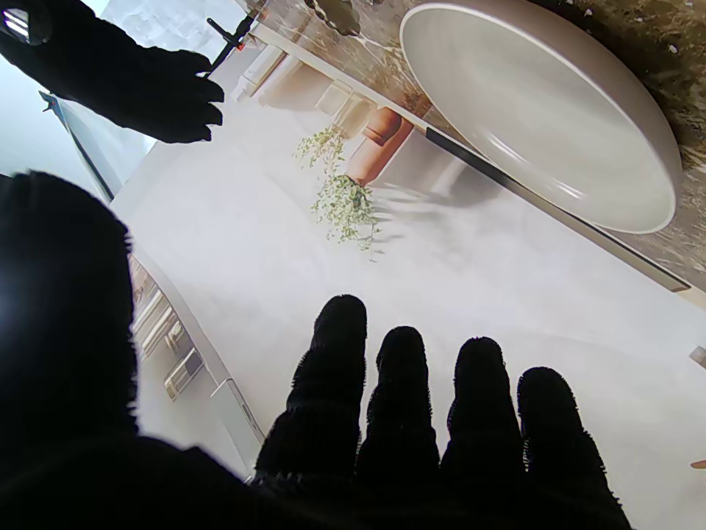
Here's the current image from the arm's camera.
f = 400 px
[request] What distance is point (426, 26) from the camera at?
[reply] 0.291 meters
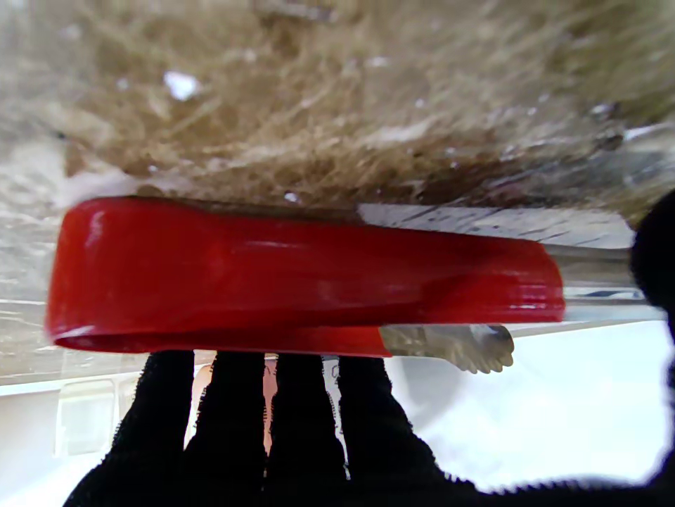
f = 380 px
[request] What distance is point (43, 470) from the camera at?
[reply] 0.421 meters
